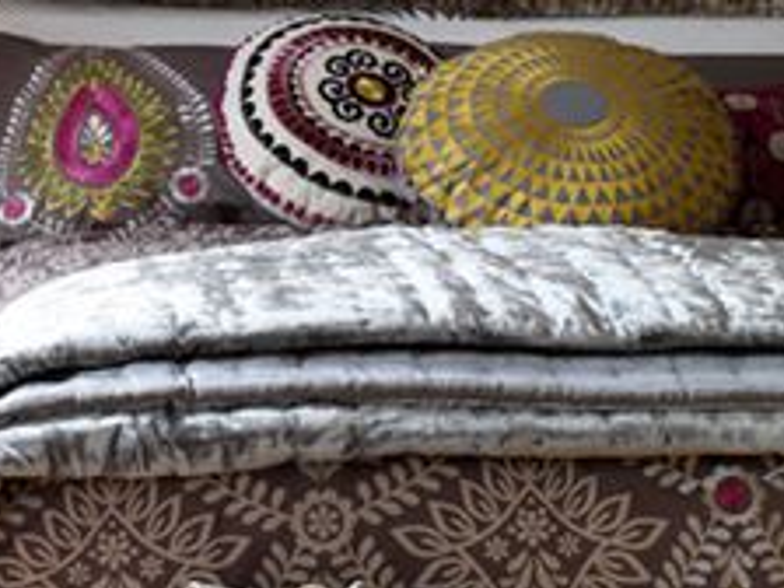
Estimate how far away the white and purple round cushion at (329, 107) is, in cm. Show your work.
Edge pixels: (229, 61), (439, 60)
Actual size ≈ 24.7 cm
Size in the image = √((439 - 229)² + (61 - 60)²) = 210 px
Focal length ≈ 2720 px
Depth = focal length × actual size / size in the image = 2720 × 24.7 / 210 = 319.9 cm
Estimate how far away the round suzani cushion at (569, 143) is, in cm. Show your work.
Edge pixels: (402, 124), (736, 135)
Actual size ≈ 36.9 cm
Size in the image = √((736 - 402)² + (135 - 124)²) = 334 px
Depth = focal length × actual size / size in the image = 2720 × 36.9 / 334 = 300.5 cm
